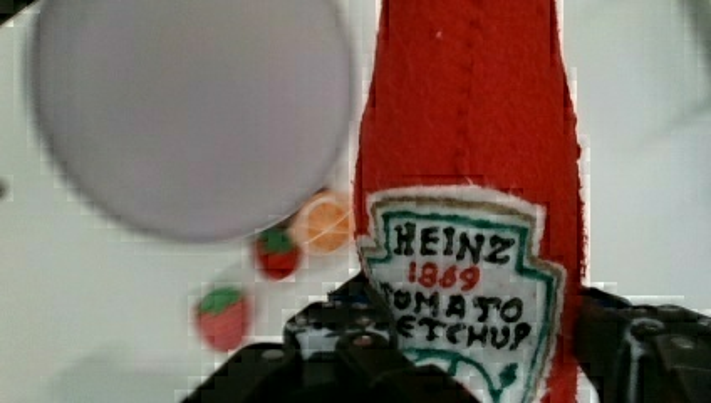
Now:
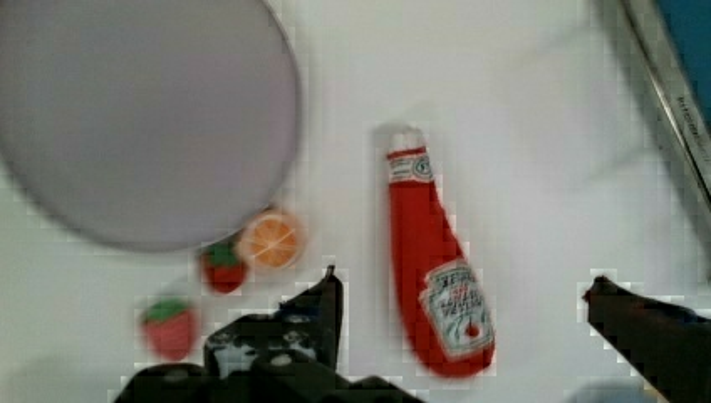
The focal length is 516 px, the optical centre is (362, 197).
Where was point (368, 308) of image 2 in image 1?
hidden
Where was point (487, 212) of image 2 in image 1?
hidden
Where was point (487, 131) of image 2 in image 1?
hidden
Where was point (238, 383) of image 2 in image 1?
on the gripper
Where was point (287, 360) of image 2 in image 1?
on the gripper
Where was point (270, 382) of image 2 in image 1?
on the gripper
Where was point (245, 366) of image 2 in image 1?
on the gripper
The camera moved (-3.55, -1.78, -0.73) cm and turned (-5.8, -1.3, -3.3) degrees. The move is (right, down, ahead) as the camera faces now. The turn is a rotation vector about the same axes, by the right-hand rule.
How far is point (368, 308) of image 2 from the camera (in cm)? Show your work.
Match in image 1: hidden, so can't triangulate
Depth ~ 43.8 cm
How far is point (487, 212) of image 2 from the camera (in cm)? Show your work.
Match in image 1: hidden, so can't triangulate
Depth ~ 43.2 cm
